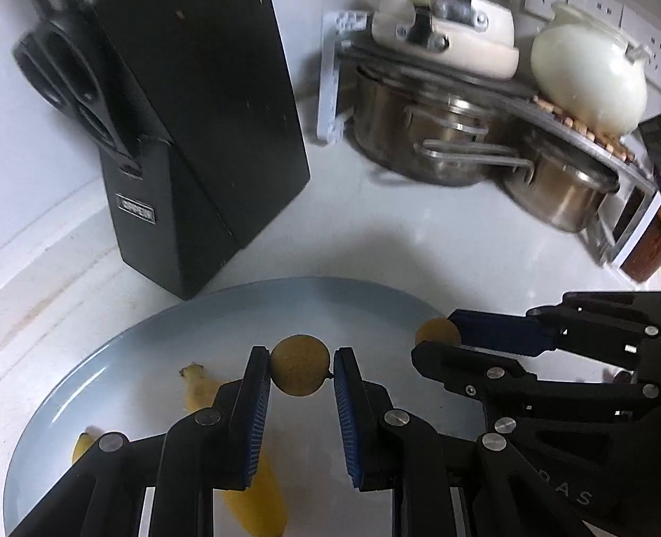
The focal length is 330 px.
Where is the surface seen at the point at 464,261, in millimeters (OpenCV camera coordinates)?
(120, -6, 273)

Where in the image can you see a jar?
(649, 247)

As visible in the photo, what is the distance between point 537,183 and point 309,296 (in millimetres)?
302

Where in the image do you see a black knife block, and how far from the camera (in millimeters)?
[195,136], 152 millimeters

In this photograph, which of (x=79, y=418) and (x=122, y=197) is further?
(x=122, y=197)

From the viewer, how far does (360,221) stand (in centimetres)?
29.6

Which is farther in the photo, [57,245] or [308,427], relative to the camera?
[57,245]

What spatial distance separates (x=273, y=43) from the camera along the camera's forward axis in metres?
0.17

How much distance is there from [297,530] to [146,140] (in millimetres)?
215

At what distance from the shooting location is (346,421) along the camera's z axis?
0.08 metres

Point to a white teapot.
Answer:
[584, 74]

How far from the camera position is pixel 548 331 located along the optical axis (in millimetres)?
121

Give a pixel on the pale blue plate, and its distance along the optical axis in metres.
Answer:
(331, 302), 0.208 metres

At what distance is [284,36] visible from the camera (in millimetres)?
301

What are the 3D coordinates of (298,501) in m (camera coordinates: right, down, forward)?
(-0.014, 0.120, 0.135)

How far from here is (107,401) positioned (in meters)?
0.15

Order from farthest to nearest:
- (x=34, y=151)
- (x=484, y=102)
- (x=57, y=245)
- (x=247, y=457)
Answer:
1. (x=484, y=102)
2. (x=57, y=245)
3. (x=34, y=151)
4. (x=247, y=457)

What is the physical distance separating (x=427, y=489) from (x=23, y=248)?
285mm

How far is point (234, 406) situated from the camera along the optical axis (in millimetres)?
79

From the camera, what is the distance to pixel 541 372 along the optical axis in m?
0.20

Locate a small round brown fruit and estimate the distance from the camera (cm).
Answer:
[300, 367], 10.7 cm

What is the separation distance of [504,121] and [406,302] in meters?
0.25
